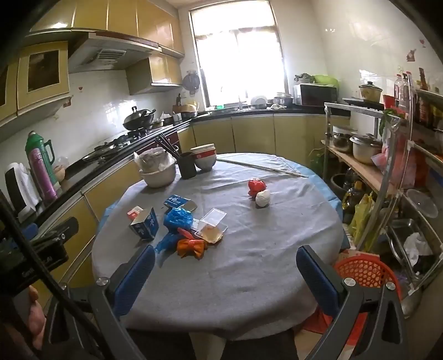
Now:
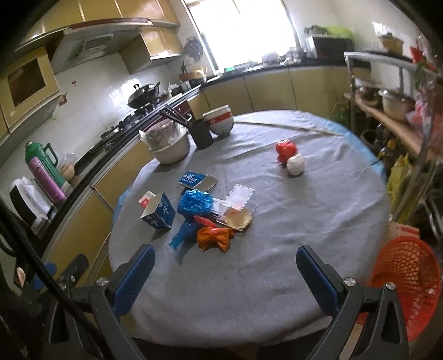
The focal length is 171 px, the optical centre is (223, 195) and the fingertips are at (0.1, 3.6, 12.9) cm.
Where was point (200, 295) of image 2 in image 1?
[175, 291]
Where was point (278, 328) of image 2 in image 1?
[242, 318]
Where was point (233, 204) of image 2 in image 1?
[209, 223]
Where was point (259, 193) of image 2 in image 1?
[230, 218]
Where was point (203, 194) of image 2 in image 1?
[186, 212]
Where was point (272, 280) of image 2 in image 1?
[236, 281]
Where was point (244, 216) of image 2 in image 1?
[217, 233]
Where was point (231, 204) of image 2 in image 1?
[208, 222]
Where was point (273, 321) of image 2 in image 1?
[237, 312]
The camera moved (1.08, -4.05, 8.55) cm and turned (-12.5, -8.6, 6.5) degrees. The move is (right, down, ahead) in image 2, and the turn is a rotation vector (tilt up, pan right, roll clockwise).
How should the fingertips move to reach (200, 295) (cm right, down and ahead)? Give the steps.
Match in image 1: (175, 291)
Lens distortion: large, but it has little effect on this depth
With the camera's turn undone = (175, 291) rotated by (12.5, 8.6, -6.5) degrees = (213, 248)
Parallax in y = 248 - 295 = -47 px
Pixels from centre = 248 - 195 = 53 px
Depth = (focal length * move down - pixels from centre * move ahead) / parallax = (171 * (-4.05) - 53 * 8.55) / (-47) = (-692.55 - 453.15) / (-47) = -1145.7 / (-47) = 24.4 cm
Right of the camera ≈ -3.9 cm
Down from the camera ≈ 16.4 cm
From the fingertips = (right, down, depth) - fingertips = (-3.9, 16.4, 24.4) - (0.1, 3.6, 12.9) = (-4.0, 12.8, 11.5) cm
Between the fingers? no
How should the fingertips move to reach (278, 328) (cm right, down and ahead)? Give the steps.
Match in image 1: (242, 318)
Lens distortion: too large to triangulate
Depth ≈ 17.5 cm
Right of the camera ≈ 7.7 cm
Down from the camera ≈ 18.7 cm
From the fingertips = (right, down, depth) - fingertips = (7.7, 18.7, 17.5) - (0.1, 3.6, 12.9) = (7.6, 15.1, 4.6) cm
Between the fingers? no
